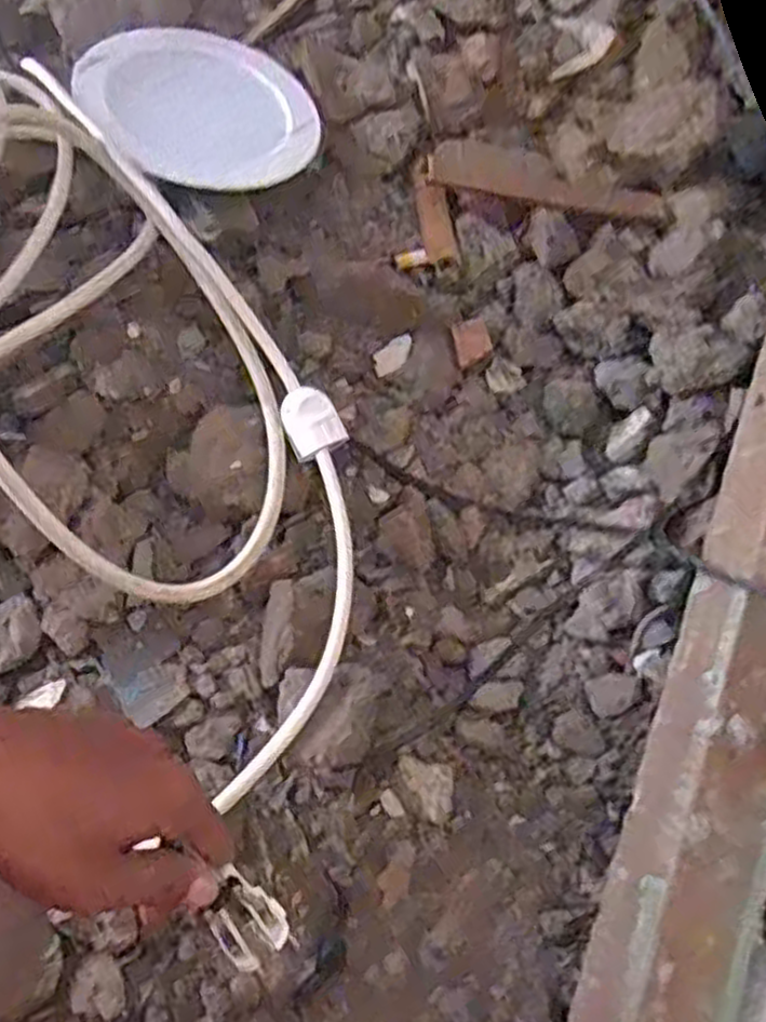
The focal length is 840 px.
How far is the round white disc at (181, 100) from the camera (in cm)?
62.5
